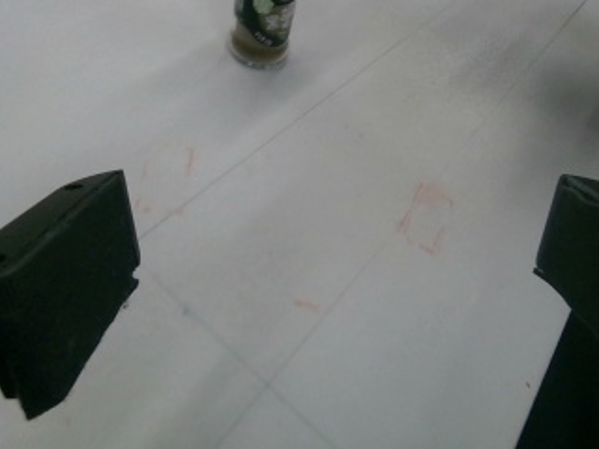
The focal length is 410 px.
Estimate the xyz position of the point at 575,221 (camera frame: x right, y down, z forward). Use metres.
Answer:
(0.055, -0.001, 0.079)

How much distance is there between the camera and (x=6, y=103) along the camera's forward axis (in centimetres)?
22.1

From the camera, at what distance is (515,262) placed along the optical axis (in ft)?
0.792

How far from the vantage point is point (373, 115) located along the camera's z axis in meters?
0.277

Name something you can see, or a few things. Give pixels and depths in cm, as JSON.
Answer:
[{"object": "spice bottle", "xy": [261, 30], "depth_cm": 25.1}]

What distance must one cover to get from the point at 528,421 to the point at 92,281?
212 millimetres

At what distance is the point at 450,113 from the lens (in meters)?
0.296

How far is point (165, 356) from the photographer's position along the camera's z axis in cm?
17.5

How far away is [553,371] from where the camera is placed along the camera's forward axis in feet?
0.689

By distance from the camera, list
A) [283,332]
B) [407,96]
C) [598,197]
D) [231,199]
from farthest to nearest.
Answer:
1. [407,96]
2. [231,199]
3. [283,332]
4. [598,197]

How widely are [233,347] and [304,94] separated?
0.171 metres

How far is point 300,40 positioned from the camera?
0.300 metres

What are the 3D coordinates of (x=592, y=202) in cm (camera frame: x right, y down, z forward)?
(5.6, -0.4, 7.5)

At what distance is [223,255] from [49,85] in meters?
0.143

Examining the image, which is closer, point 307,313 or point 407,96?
point 307,313

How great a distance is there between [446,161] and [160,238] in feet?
0.615

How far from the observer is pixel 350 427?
0.580 feet

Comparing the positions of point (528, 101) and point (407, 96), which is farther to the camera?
point (528, 101)
